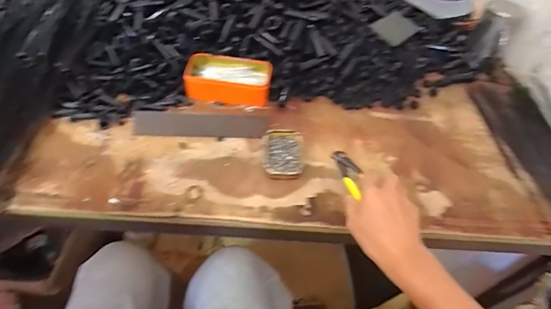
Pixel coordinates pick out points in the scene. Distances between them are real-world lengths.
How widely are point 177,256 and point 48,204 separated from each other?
2.477 feet

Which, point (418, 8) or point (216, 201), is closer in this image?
point (216, 201)

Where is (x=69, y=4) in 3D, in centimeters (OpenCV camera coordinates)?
(-39.3, -28.7, 67.3)

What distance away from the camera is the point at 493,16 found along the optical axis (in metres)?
0.71

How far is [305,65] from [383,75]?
161 mm

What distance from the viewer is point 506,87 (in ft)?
2.33

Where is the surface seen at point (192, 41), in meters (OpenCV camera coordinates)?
(-0.154, -0.209, 0.648)

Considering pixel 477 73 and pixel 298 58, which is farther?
pixel 477 73

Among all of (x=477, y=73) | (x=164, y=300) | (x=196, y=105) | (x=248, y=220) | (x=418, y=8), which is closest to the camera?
(x=248, y=220)

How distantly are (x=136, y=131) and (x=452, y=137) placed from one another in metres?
0.54

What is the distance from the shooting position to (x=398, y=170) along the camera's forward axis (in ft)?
1.86

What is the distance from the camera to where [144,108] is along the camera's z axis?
58.4 cm

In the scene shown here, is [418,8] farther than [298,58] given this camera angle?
Yes

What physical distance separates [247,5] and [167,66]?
19.3 cm

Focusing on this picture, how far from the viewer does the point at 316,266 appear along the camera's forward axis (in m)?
1.09

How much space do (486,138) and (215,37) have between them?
53.0 cm

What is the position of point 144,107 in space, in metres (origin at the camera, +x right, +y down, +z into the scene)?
(-0.217, -0.078, 0.585)

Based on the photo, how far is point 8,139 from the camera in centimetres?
52.4

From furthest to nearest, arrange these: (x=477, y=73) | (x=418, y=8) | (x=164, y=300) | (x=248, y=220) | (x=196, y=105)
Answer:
(x=418, y=8) > (x=477, y=73) > (x=196, y=105) > (x=164, y=300) > (x=248, y=220)

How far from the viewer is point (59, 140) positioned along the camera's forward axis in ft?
1.79

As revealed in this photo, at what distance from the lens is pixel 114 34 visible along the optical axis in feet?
2.19

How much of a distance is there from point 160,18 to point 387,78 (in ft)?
1.49

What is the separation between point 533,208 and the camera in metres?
0.52
